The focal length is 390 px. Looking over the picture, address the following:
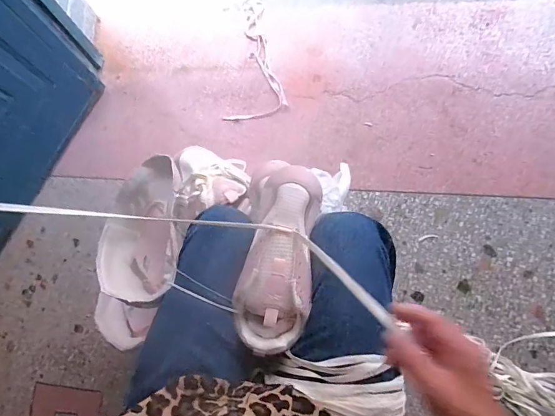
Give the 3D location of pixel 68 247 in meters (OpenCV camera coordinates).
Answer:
(-0.572, 0.109, 1.000)

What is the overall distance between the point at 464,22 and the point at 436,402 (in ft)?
3.73

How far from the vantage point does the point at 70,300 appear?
3.222 ft

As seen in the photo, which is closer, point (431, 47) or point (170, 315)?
point (170, 315)

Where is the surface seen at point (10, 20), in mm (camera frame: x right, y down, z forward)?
(-582, -409, 811)

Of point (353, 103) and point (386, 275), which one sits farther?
point (353, 103)

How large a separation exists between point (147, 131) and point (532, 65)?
104.1cm

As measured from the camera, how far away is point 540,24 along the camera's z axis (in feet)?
3.78

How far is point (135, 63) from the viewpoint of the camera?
1.12 m

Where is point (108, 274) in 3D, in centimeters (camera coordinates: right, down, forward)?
(-26.2, 10.2, 57.0)

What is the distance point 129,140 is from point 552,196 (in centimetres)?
109.3

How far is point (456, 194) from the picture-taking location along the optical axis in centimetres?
98.9

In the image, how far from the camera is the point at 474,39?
3.738 feet

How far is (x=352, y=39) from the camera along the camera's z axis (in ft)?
3.69

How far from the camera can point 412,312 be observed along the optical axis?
1.143 ft

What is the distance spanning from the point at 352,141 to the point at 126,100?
0.64 m

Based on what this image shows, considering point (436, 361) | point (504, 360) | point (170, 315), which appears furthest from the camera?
point (504, 360)

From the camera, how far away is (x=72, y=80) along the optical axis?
1.00 meters

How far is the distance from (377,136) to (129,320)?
742 mm

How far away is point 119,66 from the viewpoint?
1128 mm

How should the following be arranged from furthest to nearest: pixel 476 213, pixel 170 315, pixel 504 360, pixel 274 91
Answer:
pixel 274 91, pixel 476 213, pixel 504 360, pixel 170 315

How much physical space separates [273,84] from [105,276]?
0.73 m
